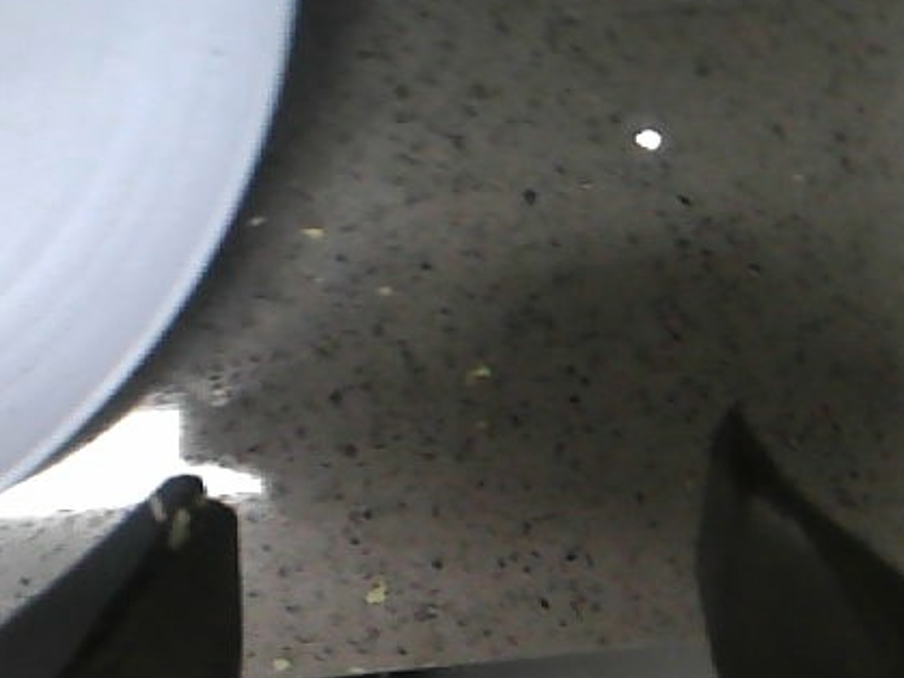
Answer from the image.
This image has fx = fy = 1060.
| EE-frame vertical error the plate at pixel (14, 121) | Up: 22 millimetres |
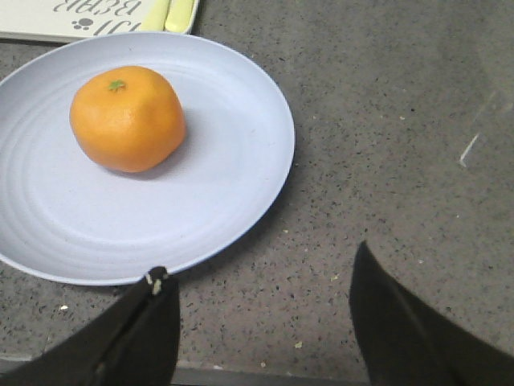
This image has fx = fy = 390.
| EE-frame vertical error the orange at pixel (127, 121) | Up: 21 millimetres |
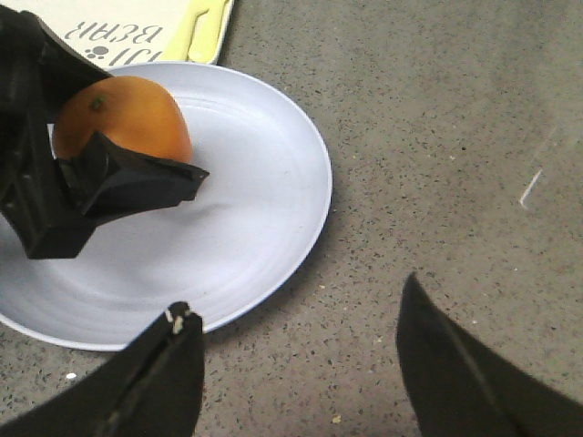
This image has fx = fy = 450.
| EE-frame vertical error the orange at pixel (134, 111) | Up: 35 millimetres |
